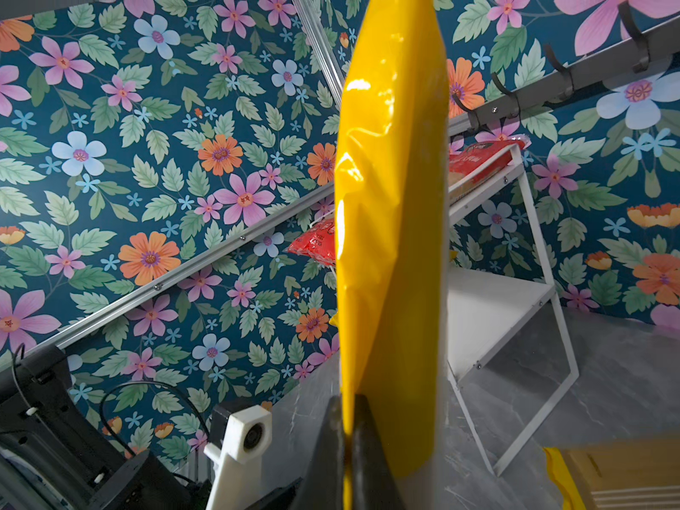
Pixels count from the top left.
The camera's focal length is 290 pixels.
Estimate the true distance between the spot at pixel <205, 250> and the spot at pixel <83, 442>. 0.477 m or so.
The spot at pixel <205, 250> or the spot at pixel <603, 32>, which one's closer? It looks like the spot at pixel <603, 32> is nearer.
Report the depth value at the spot at pixel <339, 50>. I'd estimate 0.763 m.
How far away from the viewer does the spot at pixel <270, 366> sit? Roughly 0.817 m from the viewpoint.
From where this photo was taken, how far away is the spot at pixel <320, 184>? Depth: 0.844 m.
Which has the larger distance to the camera, the spot at pixel <78, 56> or the spot at pixel <83, 442>? The spot at pixel <78, 56> is more distant.
Could you tell me how far apart the spot at pixel <270, 366> and the spot at pixel <78, 56> really are? The distance is about 0.801 m.
how far is the spot at pixel <339, 50> from the spot at pixel <603, 32> in real life Around 0.592 m, point to point.
